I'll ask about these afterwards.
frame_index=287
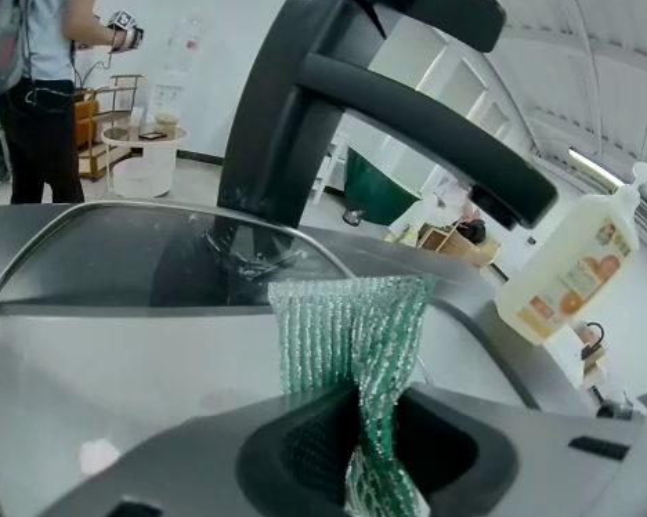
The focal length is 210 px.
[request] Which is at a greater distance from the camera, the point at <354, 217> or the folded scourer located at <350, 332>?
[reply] point at <354, 217>
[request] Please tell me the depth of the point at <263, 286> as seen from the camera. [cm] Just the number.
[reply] 13.1
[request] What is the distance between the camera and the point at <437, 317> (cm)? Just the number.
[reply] 19.9
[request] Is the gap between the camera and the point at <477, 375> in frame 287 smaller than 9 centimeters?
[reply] No
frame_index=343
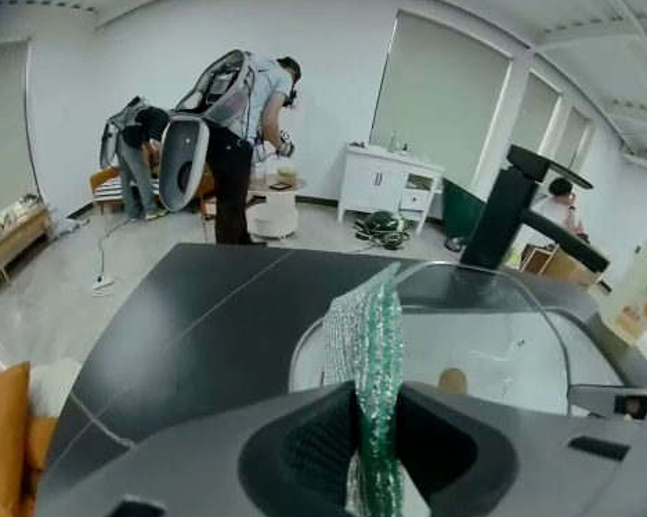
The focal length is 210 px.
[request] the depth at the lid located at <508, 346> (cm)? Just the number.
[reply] 21.1
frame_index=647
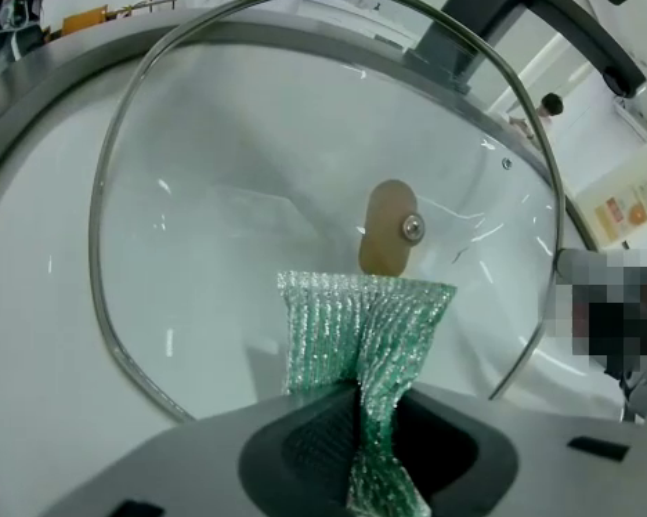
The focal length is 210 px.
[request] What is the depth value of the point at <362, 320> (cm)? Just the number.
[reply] 9.1
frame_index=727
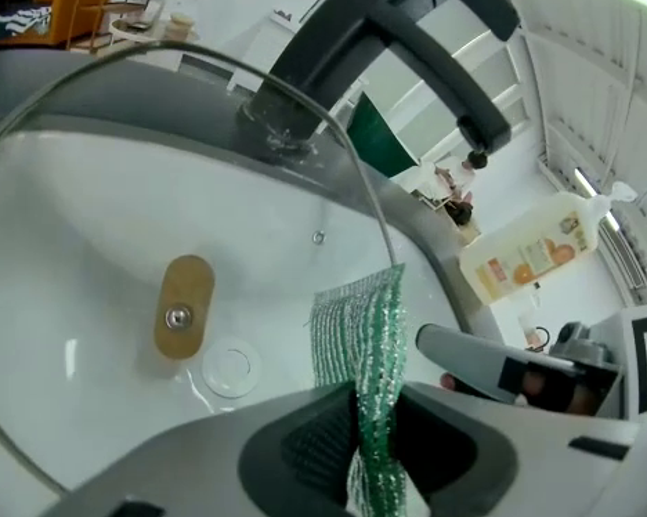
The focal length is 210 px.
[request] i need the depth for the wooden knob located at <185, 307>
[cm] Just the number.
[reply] 11.8
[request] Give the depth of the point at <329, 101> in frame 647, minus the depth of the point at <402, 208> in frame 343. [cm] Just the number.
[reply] -198.2
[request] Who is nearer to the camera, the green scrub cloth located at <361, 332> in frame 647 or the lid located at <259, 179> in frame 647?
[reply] green scrub cloth
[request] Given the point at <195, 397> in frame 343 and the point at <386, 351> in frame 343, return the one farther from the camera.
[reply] point at <195, 397> in frame 343
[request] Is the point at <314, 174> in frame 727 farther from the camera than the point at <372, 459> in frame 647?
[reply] Yes
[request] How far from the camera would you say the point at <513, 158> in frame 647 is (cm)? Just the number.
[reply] 16.2
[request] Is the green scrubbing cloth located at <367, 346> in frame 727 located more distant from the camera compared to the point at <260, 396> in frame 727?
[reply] No
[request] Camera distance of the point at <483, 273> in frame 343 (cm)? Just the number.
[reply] 20.8
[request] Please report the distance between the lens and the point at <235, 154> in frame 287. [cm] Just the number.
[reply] 11.1
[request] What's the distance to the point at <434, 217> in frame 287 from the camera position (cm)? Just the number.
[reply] 193.8
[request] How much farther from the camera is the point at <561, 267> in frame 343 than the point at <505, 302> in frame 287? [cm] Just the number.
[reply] 112.0
